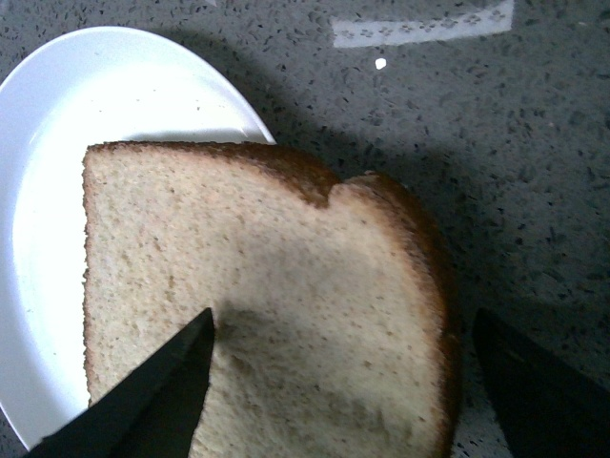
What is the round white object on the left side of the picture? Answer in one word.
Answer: Plate
What depth would a depth sensor at the camera report for the spot at pixel (527,258), in inches?
Answer: 3.8 inches or so.
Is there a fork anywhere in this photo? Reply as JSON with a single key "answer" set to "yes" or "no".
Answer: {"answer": "no"}
depth from camera for the bread at (287,287)
Answer in inches.
Answer: Estimated at 3.5 inches.
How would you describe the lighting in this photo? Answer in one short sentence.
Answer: The lighting is rather dim, with soft shadows and a bright reflection near the top.
Which lies at a shorter distance from the camera: the spot at pixel (423,437) or the spot at pixel (422,129)?
Answer: Pretty sure it's the spot at pixel (423,437).
How far from the camera would you say the spot at pixel (91,111) is, in inches?
Answer: Depth: 6.0 inches.
